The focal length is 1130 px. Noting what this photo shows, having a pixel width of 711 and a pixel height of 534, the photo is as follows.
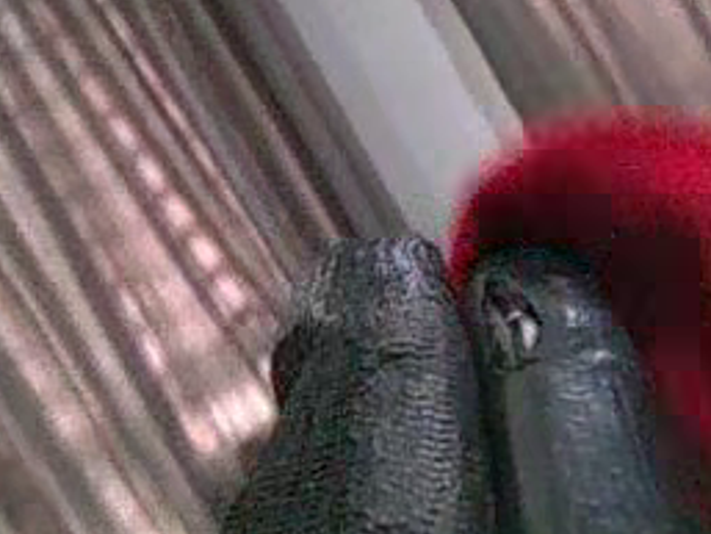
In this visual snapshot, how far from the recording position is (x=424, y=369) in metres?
0.071

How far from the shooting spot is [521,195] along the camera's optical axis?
3.67 inches

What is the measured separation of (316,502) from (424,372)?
12mm

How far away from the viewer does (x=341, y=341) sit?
0.243 feet

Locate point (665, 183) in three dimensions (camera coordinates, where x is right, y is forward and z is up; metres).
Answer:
(0.024, 0.087, 0.006)

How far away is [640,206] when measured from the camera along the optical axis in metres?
0.088

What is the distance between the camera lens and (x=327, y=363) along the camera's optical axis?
73 millimetres

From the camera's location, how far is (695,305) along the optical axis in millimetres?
86

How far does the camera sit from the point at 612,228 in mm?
89

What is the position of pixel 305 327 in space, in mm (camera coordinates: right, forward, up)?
(-3, 79, -4)

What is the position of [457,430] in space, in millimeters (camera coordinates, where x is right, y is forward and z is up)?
(6, 67, -10)

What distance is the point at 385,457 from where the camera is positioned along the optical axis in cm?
6.4

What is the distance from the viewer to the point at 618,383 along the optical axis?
70 mm

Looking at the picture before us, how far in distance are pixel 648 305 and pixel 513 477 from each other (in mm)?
28
